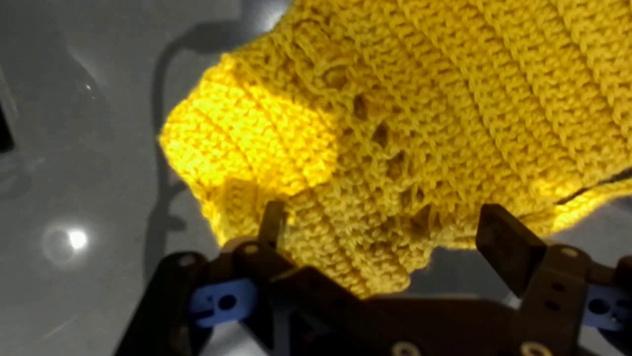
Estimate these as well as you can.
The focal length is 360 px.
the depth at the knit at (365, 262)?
16.6 centimetres

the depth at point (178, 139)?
17.5 centimetres

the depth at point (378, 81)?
16.4 centimetres

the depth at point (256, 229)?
16.6 centimetres

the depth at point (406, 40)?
16.6 centimetres

